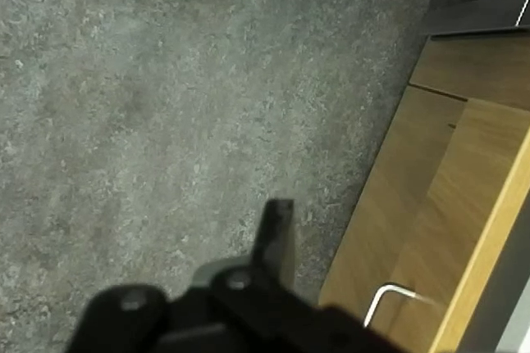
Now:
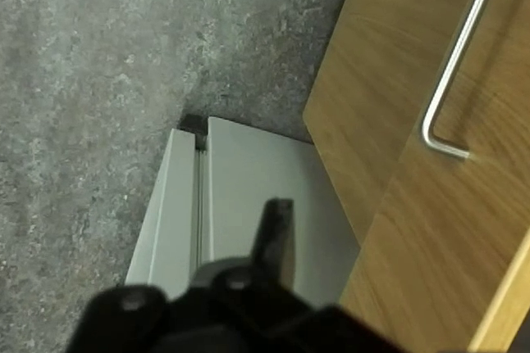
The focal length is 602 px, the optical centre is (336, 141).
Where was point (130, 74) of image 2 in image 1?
[184, 250]
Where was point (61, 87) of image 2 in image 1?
[130, 258]
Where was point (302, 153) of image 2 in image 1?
hidden
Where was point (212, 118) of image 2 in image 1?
hidden
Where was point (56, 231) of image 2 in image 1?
out of view
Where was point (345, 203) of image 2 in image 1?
out of view
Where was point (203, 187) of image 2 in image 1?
out of view
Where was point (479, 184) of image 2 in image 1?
out of view
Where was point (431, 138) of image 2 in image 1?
out of view
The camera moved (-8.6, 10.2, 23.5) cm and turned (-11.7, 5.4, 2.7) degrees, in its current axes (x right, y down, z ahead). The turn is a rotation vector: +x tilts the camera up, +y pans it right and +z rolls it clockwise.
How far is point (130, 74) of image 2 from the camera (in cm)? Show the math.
In image 1: (184, 250)
Lens distortion: small
Without the rotation = (184, 250) rotated by (11.7, -5.4, -2.7) degrees = (128, 136)
Shift in y = 136 - 74 = 62 px
Pixels from centre = 136 - 141 = -5 px
Depth = (focal length * move down - pixels from centre * move ahead) / shift = (602 * 10.2 - (-5) * 23.5) / 62 = (6140.4 - (-117.5)) / 62 = 6257.9 / 62 = 100.9 cm
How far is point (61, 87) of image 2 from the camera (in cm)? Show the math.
In image 1: (130, 258)
Lens distortion: small
Without the rotation = (130, 258) rotated by (11.7, -5.4, -2.7) degrees = (72, 147)
Shift in y = 147 - 87 = 60 px
Pixels from centre = 147 - 141 = 6 px
Depth = (focal length * move down - pixels from centre * move ahead) / shift = (602 * 10.2 - 6 * 23.5) / 60 = (6140.4 - 141) / 60 = 5999.4 / 60 = 100.0 cm
